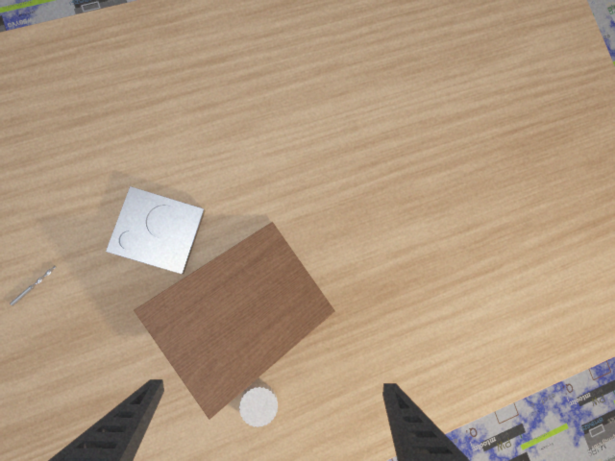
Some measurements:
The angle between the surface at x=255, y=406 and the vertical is 90°.
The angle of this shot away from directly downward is 9°.
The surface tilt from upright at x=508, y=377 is 90°.
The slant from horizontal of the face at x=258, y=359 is 18°.
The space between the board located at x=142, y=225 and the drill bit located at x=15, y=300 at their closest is 0.05 m.
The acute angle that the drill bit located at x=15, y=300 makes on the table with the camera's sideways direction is 45°.
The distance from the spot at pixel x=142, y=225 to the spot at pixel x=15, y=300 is 0.14 m.
